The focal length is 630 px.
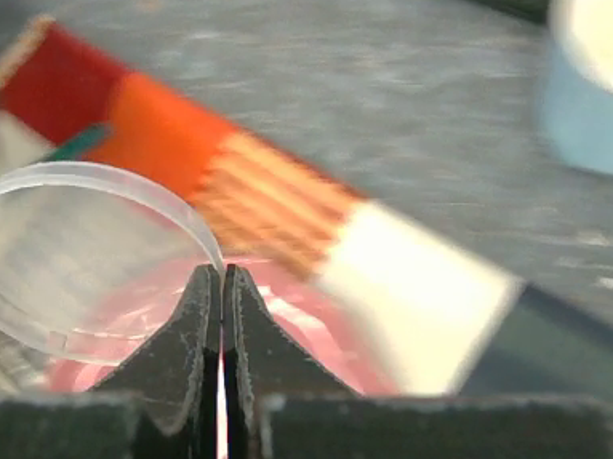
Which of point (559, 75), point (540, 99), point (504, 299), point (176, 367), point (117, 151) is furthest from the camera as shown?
point (117, 151)

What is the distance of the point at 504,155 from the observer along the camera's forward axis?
1.214ft

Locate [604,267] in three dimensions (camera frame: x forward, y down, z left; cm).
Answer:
(34.4, 1.9, -15.3)

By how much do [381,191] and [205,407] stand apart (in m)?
0.310

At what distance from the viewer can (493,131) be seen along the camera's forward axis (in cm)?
37.5

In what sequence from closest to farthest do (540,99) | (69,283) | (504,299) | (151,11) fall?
(69,283) → (504,299) → (540,99) → (151,11)

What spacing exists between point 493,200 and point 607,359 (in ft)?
0.318

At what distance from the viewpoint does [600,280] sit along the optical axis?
343 millimetres

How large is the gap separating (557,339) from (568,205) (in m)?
0.074

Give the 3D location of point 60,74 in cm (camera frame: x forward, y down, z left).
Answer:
(43.1, -11.2, 17.8)

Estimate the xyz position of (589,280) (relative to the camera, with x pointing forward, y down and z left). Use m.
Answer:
(0.344, 0.026, -0.145)

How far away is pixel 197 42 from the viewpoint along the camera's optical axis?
0.428 meters

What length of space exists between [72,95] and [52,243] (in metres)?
0.279

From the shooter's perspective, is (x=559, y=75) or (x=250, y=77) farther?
(x=250, y=77)

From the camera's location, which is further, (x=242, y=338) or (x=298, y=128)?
(x=298, y=128)

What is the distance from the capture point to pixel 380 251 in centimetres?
35.9

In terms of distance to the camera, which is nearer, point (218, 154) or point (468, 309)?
point (468, 309)

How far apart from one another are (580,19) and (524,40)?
0.119 m

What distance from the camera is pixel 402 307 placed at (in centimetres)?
35.1

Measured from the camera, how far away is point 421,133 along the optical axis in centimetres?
38.2

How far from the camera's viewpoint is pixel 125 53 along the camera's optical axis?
0.436 meters

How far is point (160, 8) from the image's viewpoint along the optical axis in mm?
442

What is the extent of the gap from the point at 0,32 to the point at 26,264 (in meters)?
0.361
